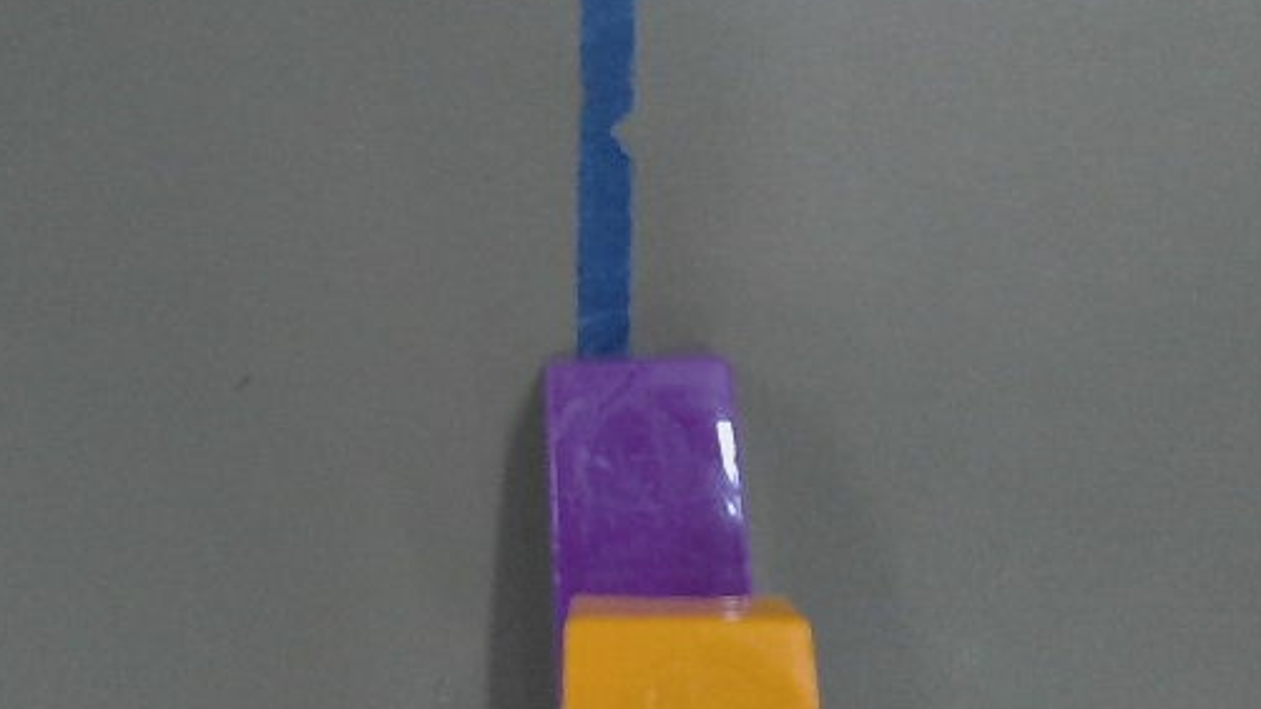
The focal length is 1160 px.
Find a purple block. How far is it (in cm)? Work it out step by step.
Location: (649, 511)
Edges: (550, 497), (741, 487)
Size in pixels = √((741 - 550)² + (497 - 487)²) = 191 px
Real size ≈ 3.3 cm
Distance = focal length × real size / size in pixels = 1160 × 3.3 / 191 = 20.0 cm
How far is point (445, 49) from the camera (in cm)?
21.1
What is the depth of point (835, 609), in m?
0.21
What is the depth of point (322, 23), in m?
0.21
